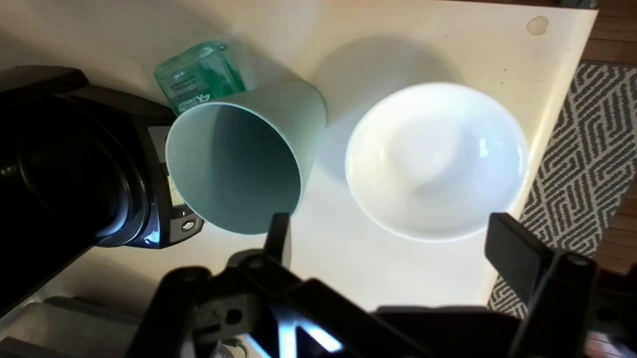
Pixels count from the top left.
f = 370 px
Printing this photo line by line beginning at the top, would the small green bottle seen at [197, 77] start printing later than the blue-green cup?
No.
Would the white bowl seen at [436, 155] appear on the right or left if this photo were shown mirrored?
Left.
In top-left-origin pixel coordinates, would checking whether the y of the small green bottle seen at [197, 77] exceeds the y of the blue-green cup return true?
No.
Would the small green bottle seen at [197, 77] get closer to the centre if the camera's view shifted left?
Yes.
